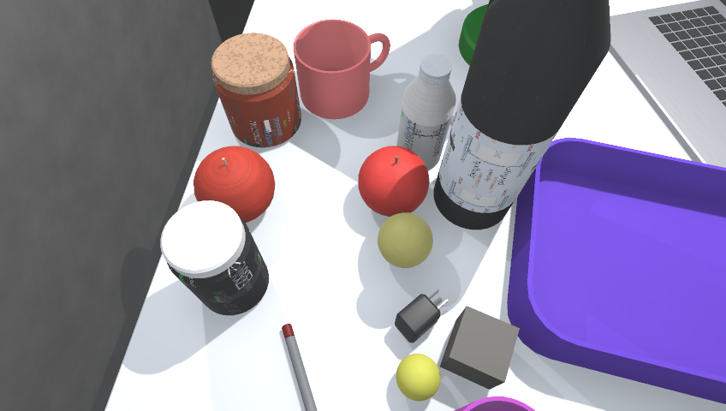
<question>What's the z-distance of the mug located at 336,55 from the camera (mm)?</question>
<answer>587 mm</answer>
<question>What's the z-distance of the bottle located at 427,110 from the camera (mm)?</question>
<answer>439 mm</answer>
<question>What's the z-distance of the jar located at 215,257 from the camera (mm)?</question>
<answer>346 mm</answer>
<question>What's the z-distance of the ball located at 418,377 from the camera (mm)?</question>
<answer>377 mm</answer>
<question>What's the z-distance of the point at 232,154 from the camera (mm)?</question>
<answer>445 mm</answer>
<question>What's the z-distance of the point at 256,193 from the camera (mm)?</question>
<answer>443 mm</answer>
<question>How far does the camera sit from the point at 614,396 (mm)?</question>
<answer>409 mm</answer>
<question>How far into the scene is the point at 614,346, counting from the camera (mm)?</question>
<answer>428 mm</answer>
